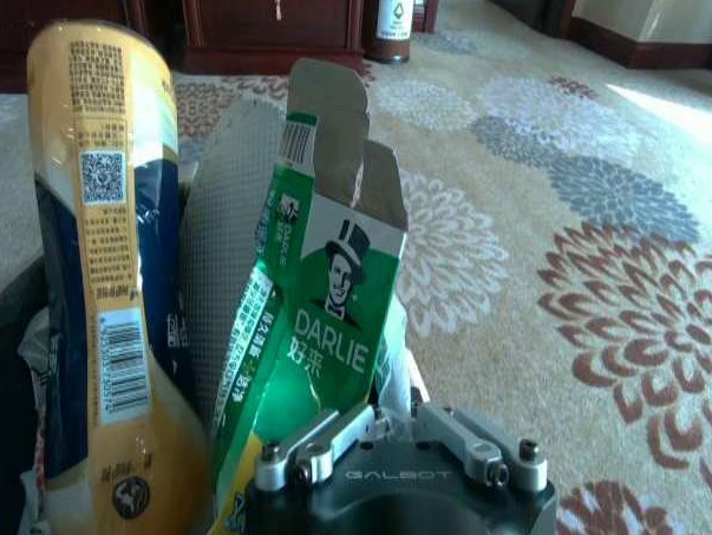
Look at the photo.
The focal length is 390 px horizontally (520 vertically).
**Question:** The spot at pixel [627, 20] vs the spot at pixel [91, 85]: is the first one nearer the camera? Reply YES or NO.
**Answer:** NO

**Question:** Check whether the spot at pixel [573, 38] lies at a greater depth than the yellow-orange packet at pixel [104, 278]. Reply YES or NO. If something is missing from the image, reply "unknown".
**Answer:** YES

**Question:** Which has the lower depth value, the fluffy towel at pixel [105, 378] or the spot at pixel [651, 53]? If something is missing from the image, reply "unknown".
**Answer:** unknown

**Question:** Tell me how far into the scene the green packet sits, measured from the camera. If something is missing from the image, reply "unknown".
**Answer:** 147 mm

